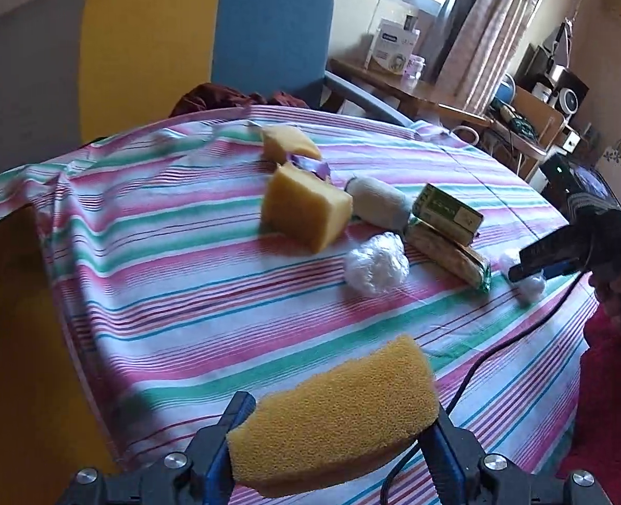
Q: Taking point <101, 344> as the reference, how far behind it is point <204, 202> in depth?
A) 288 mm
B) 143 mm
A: B) 143 mm
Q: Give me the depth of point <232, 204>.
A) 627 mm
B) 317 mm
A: B) 317 mm
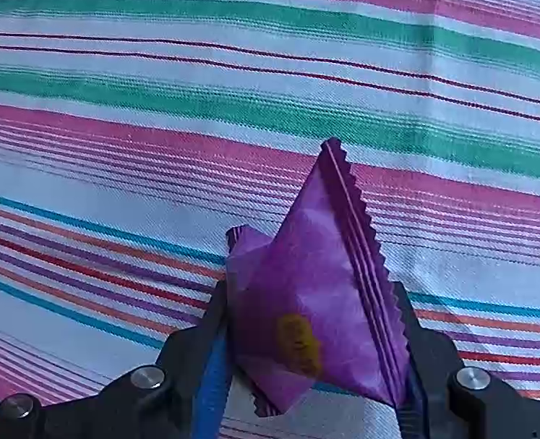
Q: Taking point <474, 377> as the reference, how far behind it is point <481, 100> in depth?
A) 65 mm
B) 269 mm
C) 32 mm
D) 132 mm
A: A) 65 mm
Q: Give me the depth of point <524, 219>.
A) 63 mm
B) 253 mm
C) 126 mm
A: C) 126 mm
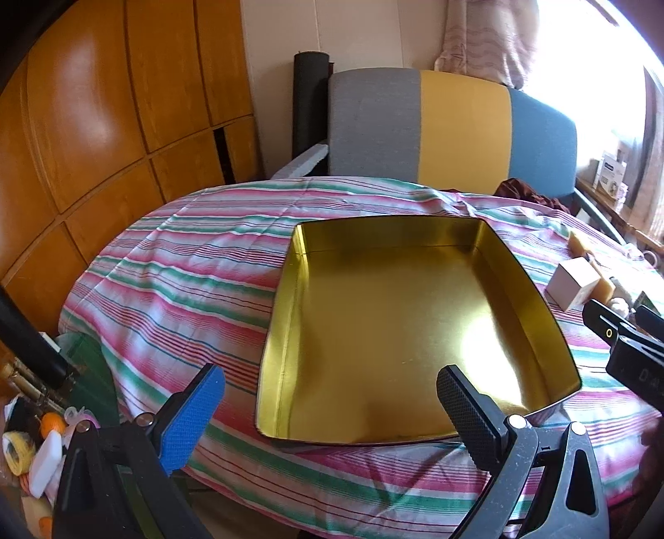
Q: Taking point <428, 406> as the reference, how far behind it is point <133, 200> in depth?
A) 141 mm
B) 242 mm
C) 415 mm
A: C) 415 mm
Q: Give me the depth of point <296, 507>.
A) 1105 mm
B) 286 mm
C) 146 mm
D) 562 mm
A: C) 146 mm
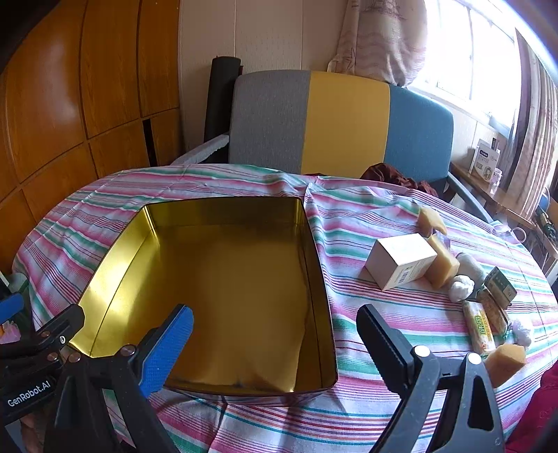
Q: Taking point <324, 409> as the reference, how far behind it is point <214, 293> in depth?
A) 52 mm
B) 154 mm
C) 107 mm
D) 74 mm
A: C) 107 mm
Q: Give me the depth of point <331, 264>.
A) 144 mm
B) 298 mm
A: B) 298 mm
